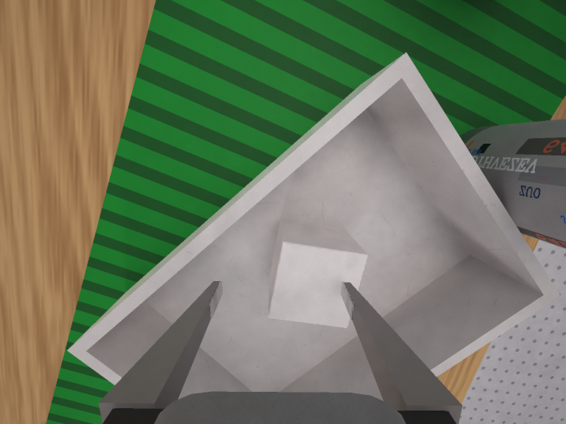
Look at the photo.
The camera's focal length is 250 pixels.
Looking at this photo, is the block at 313,272 or the spot at pixel 7,352 farther from where the picture was taken?
Answer: spot at pixel 7,352
depth of the bin at 396,211
In m, please.
Answer: 0.196
If you stretched a string from the block at 313,272 straight to the bin at 396,211, how long would it be in m?
Answer: 0.092
